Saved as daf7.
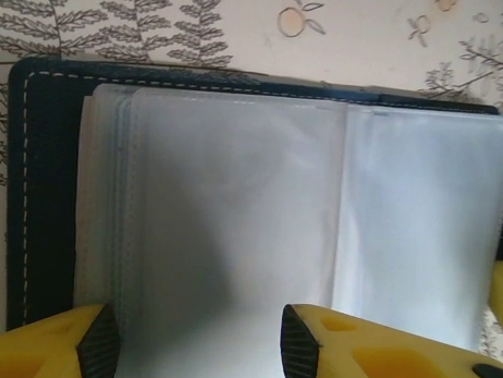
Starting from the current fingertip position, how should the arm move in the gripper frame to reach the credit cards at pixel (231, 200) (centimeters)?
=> Right by 0.8 centimetres, up by 2.1 centimetres, forward by 1.7 centimetres.
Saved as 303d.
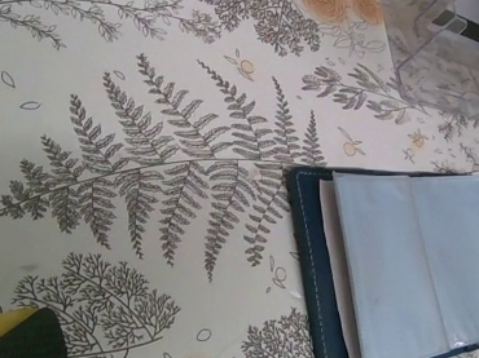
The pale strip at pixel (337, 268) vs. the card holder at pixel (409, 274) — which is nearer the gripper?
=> The pale strip.
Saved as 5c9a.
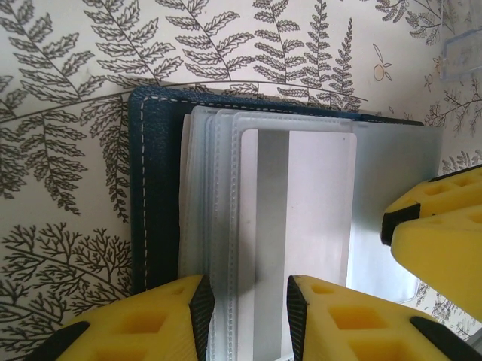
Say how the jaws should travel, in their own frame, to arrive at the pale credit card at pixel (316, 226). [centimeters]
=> Right by 2.6 centimetres, up by 0.8 centimetres, forward by 2.3 centimetres.
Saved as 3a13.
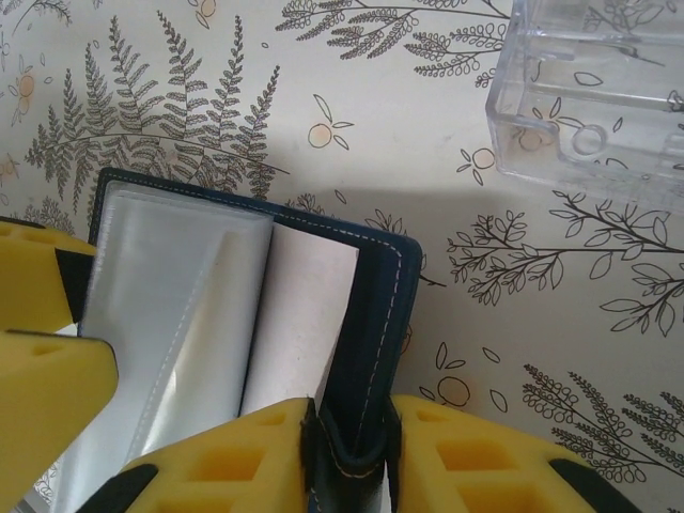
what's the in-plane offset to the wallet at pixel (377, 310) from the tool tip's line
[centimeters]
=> Right by 0.6 centimetres, up by 2.3 centimetres.
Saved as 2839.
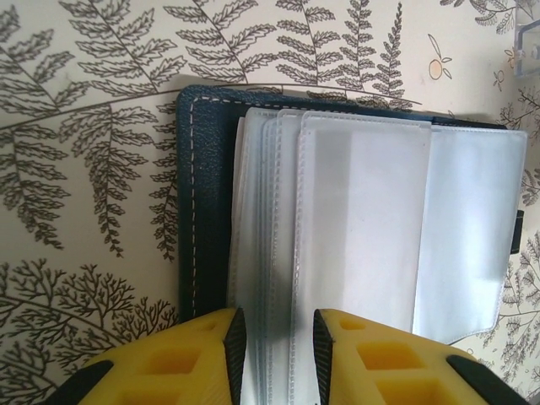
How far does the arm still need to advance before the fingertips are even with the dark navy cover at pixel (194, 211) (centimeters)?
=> 0.5 centimetres.
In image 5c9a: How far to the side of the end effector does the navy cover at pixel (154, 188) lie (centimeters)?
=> Left by 2.7 centimetres.
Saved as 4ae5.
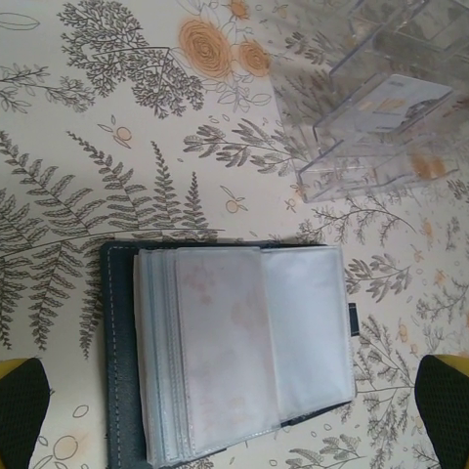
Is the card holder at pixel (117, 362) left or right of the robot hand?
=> Left.
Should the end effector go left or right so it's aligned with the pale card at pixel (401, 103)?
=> Right.
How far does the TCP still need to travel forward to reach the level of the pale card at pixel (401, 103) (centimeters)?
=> 19.5 centimetres.
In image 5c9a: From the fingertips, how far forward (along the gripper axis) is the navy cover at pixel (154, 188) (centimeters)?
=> 0.6 centimetres.
